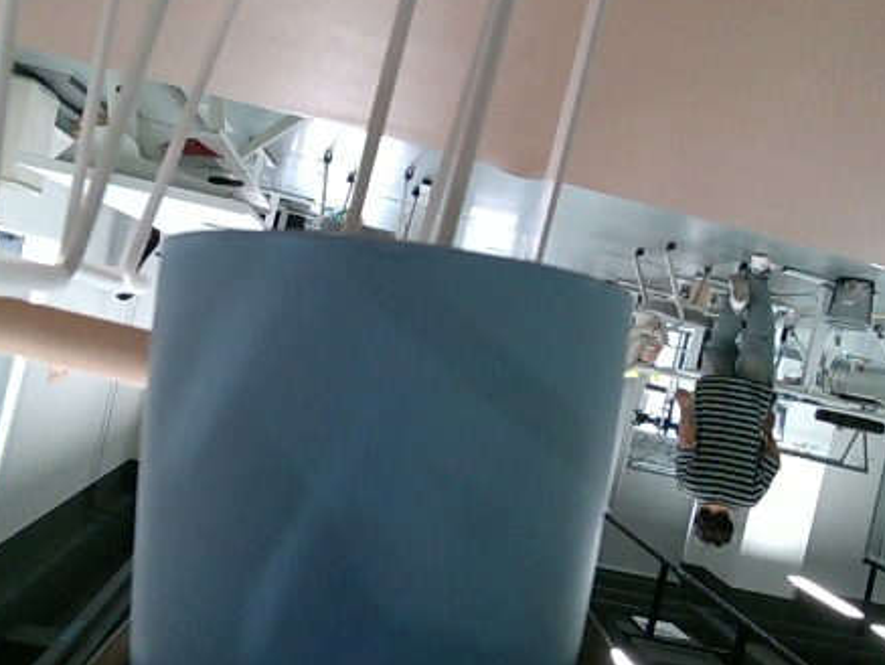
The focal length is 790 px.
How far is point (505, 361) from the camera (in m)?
0.10
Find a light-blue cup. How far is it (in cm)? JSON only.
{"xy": [381, 418], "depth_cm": 9.6}
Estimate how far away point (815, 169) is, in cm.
46.7
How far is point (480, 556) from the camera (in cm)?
10.0
